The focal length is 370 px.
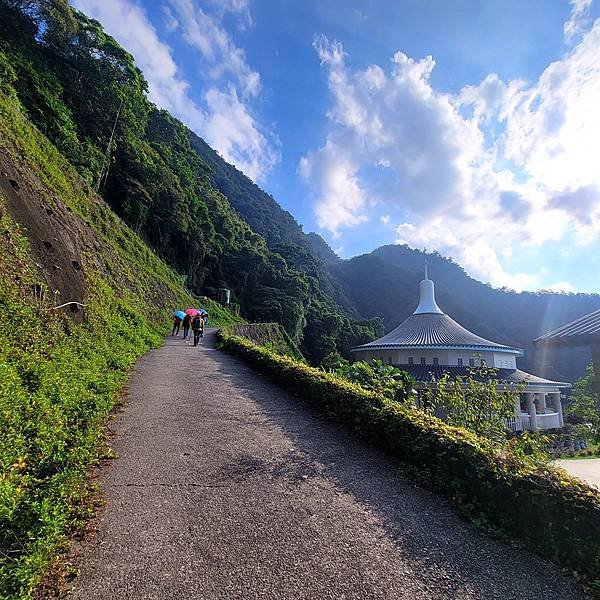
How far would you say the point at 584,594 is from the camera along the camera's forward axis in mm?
2705

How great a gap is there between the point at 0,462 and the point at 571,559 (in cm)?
479

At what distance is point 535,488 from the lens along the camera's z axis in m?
3.25

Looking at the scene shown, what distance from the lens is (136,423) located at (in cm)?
563

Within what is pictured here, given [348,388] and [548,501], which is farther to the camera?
[348,388]

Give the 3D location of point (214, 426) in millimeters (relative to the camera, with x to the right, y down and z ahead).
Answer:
(-1325, 1960, 5766)

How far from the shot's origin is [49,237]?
877 cm

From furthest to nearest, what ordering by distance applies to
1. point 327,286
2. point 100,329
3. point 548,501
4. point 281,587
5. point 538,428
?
point 327,286 → point 538,428 → point 100,329 → point 548,501 → point 281,587

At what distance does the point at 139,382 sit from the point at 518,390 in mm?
8566

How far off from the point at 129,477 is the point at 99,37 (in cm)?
2971

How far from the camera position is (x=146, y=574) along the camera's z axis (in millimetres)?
2625

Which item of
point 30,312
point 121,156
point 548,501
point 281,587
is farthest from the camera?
point 121,156

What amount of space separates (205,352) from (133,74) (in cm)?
2243

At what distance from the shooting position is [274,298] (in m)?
37.5

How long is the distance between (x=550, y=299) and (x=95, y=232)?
84.1 meters

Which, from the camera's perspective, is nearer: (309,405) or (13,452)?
(13,452)

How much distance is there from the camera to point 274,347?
25484mm

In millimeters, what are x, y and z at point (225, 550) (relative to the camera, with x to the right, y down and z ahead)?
(-579, 1946, 2891)

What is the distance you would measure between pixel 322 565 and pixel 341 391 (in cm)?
393

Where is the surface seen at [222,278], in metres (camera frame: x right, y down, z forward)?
(-7.77, -2.16, 37.31)

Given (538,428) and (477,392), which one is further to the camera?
(538,428)

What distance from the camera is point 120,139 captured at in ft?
90.5

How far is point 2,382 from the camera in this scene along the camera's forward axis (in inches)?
167
